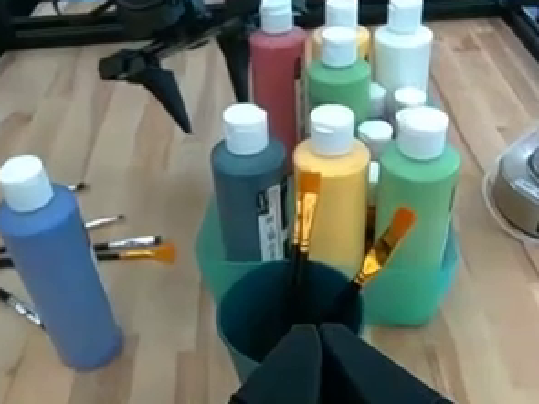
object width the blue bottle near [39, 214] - 4.5cm
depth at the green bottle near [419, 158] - 35.5cm
